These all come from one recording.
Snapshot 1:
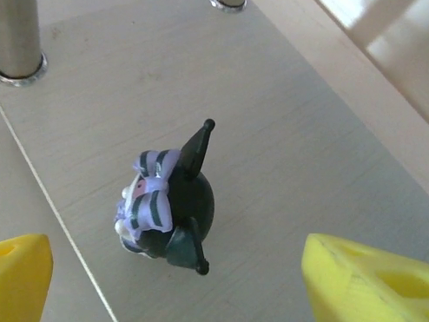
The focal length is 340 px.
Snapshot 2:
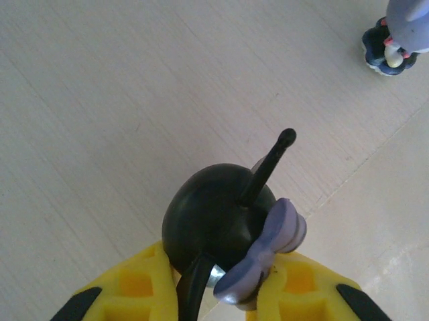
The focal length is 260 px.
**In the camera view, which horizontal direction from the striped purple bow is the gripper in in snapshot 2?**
Left.

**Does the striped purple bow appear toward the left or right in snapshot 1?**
Left.

